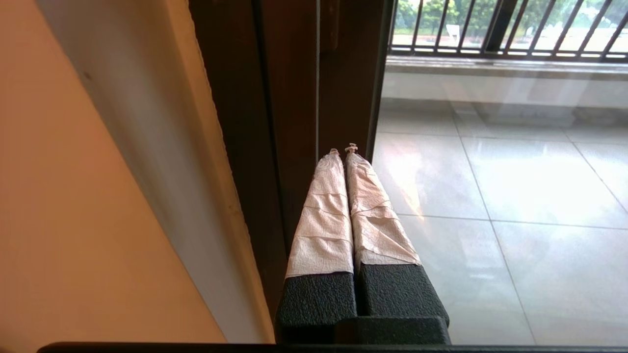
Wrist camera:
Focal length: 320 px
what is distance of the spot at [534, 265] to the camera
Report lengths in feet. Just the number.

4.0

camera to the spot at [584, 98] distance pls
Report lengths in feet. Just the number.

5.6

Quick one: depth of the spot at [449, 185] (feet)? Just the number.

5.0

